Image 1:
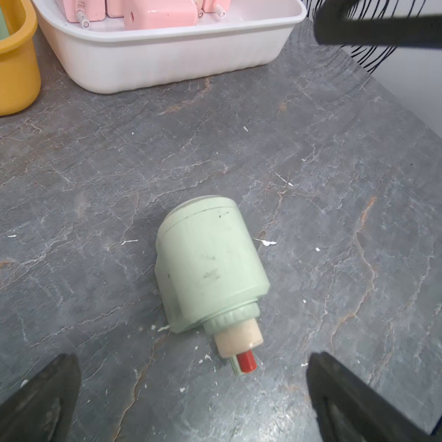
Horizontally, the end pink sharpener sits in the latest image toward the left.
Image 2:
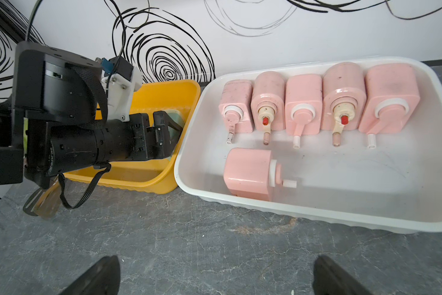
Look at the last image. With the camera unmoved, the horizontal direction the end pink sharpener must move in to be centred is left.
